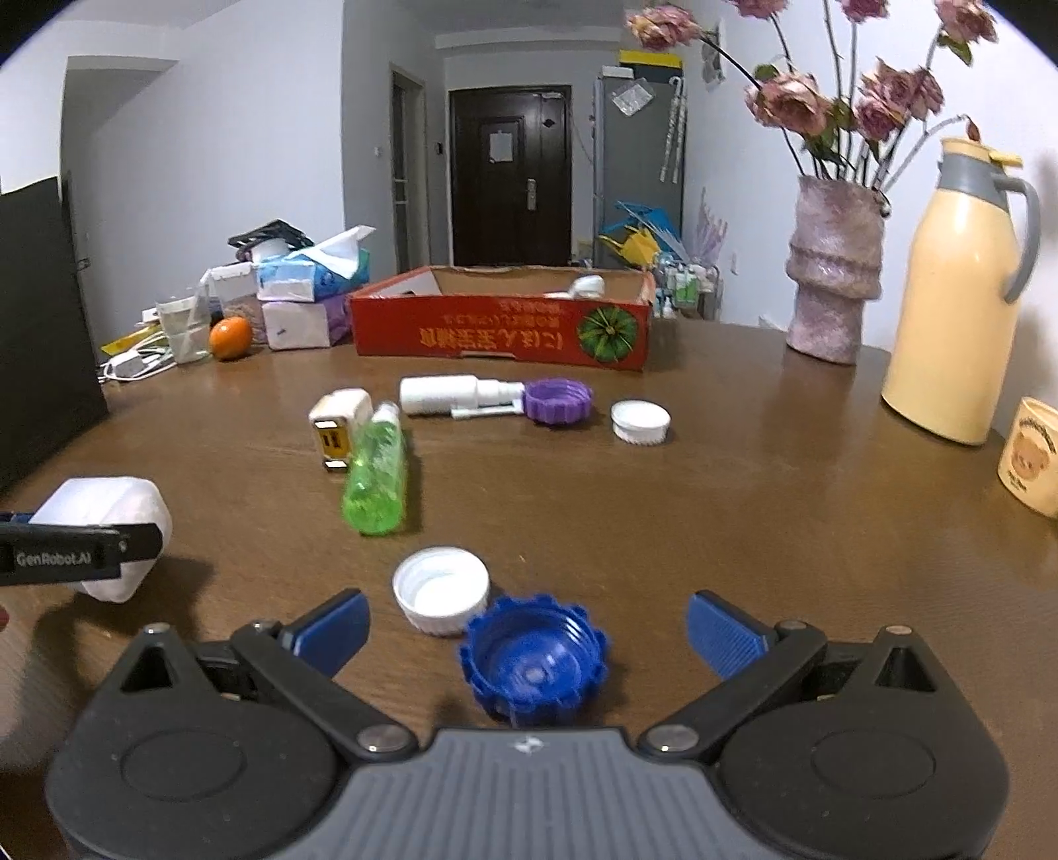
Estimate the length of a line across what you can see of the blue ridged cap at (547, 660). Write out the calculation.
Physical size ≈ 5.3 cm
Opposite edges: (460, 663), (608, 658)
Apparent size = √((608 - 460)² + (663 - 658)²) = 148 px
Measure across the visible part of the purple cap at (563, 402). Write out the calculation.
Physical size ≈ 5.1 cm
Opposite edges: (522, 402), (592, 402)
Apparent size = 592 - 522 = 70 px
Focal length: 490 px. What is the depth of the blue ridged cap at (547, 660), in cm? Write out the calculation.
Depth = focal length × physical size / apparent size = 490 × 5.3 / 148 = 17.5 cm
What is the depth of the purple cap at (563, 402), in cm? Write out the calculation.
Depth = focal length × physical size / apparent size = 490 × 5.1 / 70 = 35.7 cm
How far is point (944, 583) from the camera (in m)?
0.209
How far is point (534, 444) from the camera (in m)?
0.345
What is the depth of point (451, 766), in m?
0.050
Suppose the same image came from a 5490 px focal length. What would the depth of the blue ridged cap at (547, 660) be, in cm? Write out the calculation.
Depth = focal length × physical size / apparent size = 5490 × 5.3 / 148 = 196.6 cm
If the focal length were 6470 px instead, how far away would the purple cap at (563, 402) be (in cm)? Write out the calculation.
Depth = focal length × physical size / apparent size = 6470 × 5.1 / 70 = 471.4 cm
